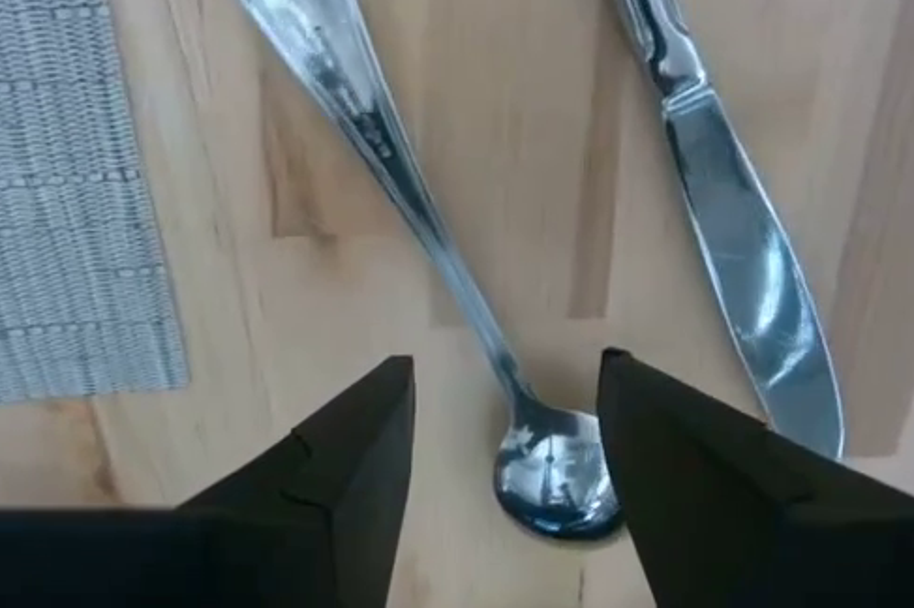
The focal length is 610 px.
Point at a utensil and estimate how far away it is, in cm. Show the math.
Pixel: (755, 273)
Opposite edges: (687, 205), (759, 178)
Size in the image = √((759 - 687)² + (205 - 178)²) = 77 px
Actual size ≈ 1.7 cm
Depth = focal length · actual size / size in the image = 610 · 1.7 / 77 = 13.5 cm
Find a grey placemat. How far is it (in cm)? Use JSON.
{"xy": [10, 306], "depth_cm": 14.4}
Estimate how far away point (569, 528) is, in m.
0.171
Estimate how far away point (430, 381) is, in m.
0.157
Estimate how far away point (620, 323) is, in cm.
15.3
